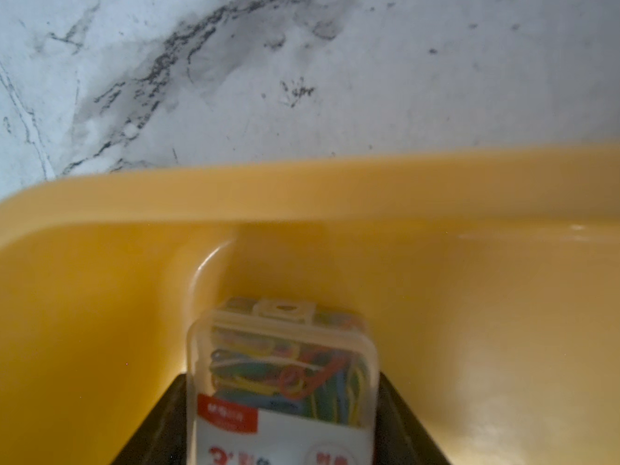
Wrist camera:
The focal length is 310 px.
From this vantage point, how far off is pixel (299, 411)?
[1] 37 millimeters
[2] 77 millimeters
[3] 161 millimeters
[2] 77 millimeters
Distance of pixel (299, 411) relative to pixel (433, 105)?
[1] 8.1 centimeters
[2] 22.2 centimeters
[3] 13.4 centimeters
[1] 8.1 centimeters
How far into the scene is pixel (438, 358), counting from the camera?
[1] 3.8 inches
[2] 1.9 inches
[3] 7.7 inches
[1] 3.8 inches
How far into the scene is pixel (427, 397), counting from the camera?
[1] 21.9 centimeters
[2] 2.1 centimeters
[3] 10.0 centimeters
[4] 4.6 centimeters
[3] 10.0 centimeters
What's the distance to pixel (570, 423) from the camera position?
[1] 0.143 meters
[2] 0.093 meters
[2] 0.093 meters
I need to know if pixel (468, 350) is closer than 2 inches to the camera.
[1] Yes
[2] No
[2] No
